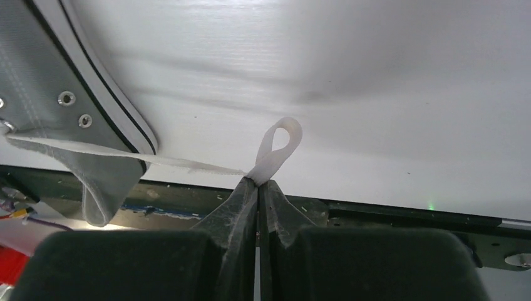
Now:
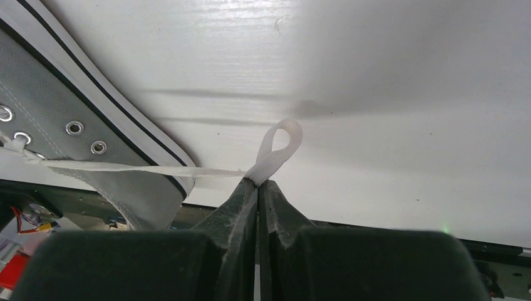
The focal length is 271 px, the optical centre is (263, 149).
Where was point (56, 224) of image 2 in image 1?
[32, 210]
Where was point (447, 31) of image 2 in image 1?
out of view
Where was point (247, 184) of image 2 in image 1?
on the gripper
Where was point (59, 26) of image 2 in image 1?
out of view
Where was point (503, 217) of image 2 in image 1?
[488, 189]
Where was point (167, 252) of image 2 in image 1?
on the gripper
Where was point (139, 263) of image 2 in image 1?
on the gripper
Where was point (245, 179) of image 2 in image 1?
on the gripper
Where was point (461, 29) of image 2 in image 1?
out of view
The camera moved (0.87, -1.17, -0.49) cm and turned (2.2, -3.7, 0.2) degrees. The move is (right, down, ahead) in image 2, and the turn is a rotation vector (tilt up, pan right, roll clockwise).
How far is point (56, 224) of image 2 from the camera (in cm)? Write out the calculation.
Match in image 1: (32, 210)
Lens distortion: small
With the camera's turn undone = (32, 210) rotated by (-2.2, 3.7, -0.2) degrees = (59, 218)
Disparity in y = 218 − 224 = -6 px, too small to triangulate
Estimated depth ≈ 46.6 cm
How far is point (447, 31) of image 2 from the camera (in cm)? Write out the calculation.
Match in image 1: out of view, so can't triangulate
Estimated depth ≈ 11.7 cm
